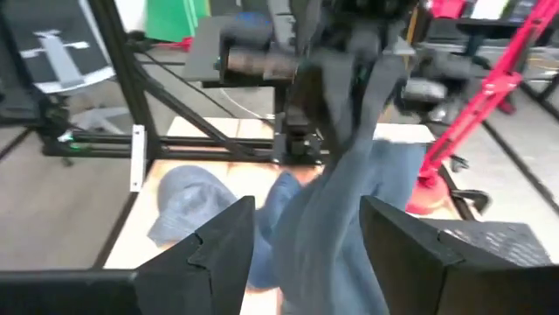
Input: What's the camera depth reading for point (531, 73)?
Output: 285.6 cm
Input: Compared with point (198, 44), is point (169, 181) farther from the camera?
Output: No
Input: Please compare point (513, 150) and point (435, 158) and say which is nearer to the camera.
Output: Point (435, 158)
Input: Can you see whether point (187, 46) or point (55, 130) is farther from the camera?
Output: Point (187, 46)
Input: How far off is point (435, 158) from point (531, 73)?
Output: 324.8 cm
